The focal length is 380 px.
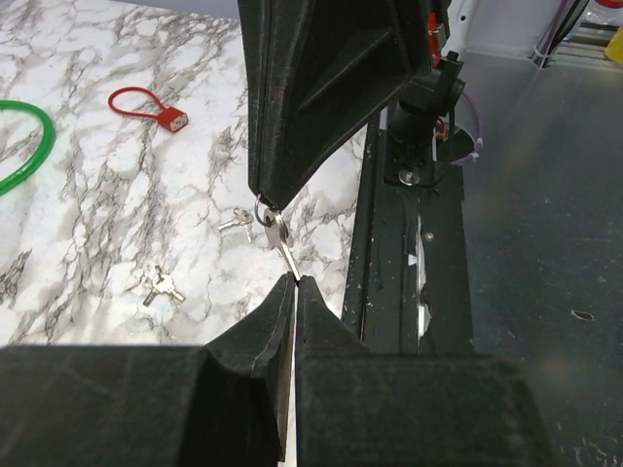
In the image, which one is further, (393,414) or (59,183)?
(59,183)

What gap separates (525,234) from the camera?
19.94 inches

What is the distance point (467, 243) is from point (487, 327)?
112 mm

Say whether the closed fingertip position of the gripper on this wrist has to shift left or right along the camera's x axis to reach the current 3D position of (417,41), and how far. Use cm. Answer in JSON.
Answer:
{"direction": "right", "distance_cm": 4.6}

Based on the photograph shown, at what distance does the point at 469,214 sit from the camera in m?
0.518

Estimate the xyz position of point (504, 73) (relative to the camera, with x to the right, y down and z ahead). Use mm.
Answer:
(353, -305, 700)

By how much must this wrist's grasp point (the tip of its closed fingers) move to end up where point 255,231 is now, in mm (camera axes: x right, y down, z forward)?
(-68, -28, 335)

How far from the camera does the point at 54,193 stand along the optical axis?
495 mm

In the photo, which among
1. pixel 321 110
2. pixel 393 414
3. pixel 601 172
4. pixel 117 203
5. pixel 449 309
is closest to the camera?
pixel 393 414

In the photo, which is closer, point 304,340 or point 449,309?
point 304,340

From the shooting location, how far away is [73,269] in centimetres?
43.9

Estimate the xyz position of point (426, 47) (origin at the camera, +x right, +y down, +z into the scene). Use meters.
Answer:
(0.044, -0.074, 0.147)

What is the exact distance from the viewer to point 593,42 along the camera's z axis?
77.8 cm

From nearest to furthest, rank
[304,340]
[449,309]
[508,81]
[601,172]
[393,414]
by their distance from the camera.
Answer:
1. [393,414]
2. [304,340]
3. [449,309]
4. [601,172]
5. [508,81]

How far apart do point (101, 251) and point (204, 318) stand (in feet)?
0.516

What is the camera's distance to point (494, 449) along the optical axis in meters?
0.028

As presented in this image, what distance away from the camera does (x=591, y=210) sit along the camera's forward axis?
1.762 feet

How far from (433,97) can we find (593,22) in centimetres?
64.1

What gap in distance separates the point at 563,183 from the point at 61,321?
0.682 metres

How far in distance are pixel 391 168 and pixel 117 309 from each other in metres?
0.396

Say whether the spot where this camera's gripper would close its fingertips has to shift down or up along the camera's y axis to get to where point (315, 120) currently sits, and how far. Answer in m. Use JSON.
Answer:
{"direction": "up", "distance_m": 0.063}

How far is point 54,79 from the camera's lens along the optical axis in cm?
61.3

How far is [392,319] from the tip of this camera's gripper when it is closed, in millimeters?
309

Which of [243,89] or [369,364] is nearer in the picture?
[369,364]

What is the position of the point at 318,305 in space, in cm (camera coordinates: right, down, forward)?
(0.1, 1.9, 11.1)

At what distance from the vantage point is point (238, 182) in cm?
52.4

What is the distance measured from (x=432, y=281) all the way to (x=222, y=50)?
21.58 inches
